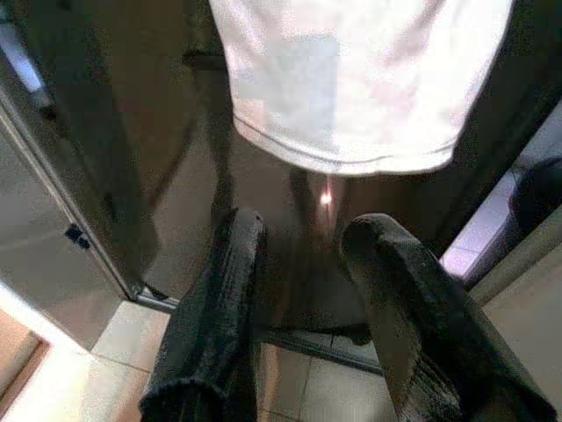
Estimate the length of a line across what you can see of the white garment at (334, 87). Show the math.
True size ≈ 17.2 cm
Endpoints: (231, 87), (480, 87)
Size in the image = 480 - 231 = 249 px
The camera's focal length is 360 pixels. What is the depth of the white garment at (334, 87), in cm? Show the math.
Distance = focal length × true size / size in the image = 360 × 17.2 / 249 = 24.9 cm
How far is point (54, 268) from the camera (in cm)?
61.1
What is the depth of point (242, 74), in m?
0.252
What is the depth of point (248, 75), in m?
0.250
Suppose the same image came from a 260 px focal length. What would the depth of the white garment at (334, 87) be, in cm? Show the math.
Distance = focal length × true size / size in the image = 260 × 17.2 / 249 = 18.0 cm
